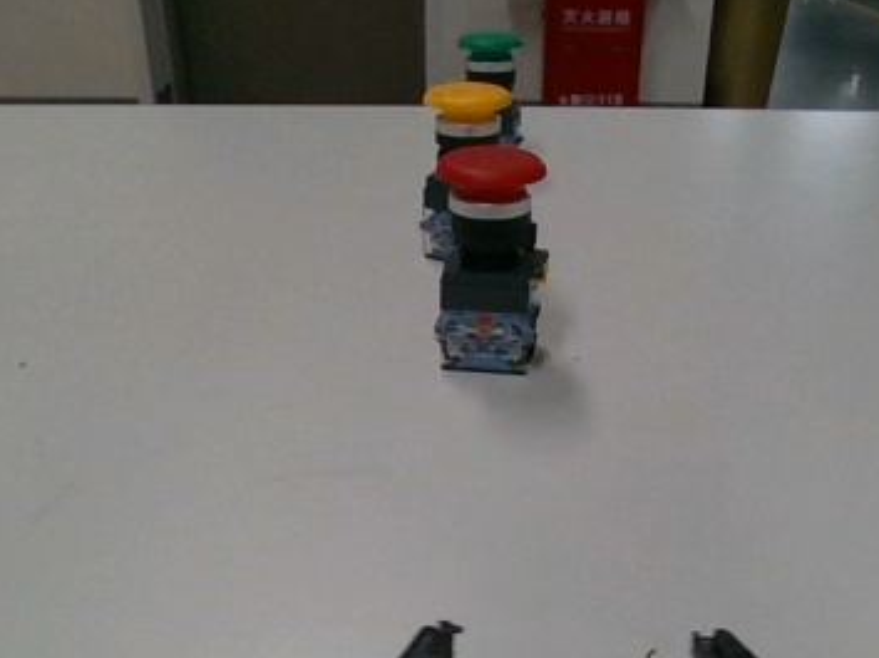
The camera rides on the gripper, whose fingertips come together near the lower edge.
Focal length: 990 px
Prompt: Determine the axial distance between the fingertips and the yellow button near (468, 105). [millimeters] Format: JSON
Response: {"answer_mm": 367}

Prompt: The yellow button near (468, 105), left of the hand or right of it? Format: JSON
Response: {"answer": "left"}

